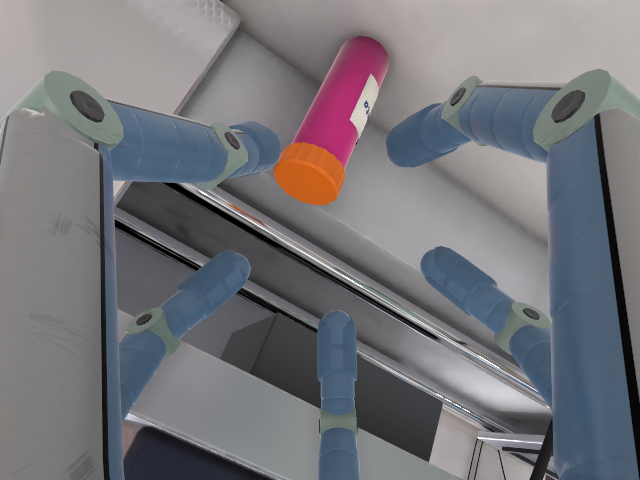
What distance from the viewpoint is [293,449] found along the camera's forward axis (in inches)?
8.62

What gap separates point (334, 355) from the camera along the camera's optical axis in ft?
0.586

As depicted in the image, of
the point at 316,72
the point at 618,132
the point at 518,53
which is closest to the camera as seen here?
the point at 618,132

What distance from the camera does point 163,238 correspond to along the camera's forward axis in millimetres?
394

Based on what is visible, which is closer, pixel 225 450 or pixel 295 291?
pixel 225 450

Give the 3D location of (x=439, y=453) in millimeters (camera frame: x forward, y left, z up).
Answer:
(3776, -925, -1653)

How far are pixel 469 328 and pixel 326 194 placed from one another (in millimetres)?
175

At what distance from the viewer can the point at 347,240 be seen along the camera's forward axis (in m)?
0.306

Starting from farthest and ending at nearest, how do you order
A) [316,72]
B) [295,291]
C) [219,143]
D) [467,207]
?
[295,291] → [467,207] → [316,72] → [219,143]

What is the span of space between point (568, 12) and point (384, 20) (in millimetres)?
88

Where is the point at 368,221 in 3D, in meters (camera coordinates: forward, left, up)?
(0.300, -0.030, 0.011)

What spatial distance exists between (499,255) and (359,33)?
0.585ft

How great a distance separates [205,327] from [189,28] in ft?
0.873

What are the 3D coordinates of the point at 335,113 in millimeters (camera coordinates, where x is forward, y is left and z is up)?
(242, -8, 63)

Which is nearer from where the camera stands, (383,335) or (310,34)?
(310,34)

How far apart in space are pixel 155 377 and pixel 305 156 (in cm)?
11.6

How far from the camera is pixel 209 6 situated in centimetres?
28.1

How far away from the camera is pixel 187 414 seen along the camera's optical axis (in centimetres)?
20.3

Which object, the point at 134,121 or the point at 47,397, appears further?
the point at 134,121

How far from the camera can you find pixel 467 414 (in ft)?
1.576

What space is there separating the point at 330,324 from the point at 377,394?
162 mm

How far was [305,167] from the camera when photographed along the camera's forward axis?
22.6 cm

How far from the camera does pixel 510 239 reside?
1.157 ft
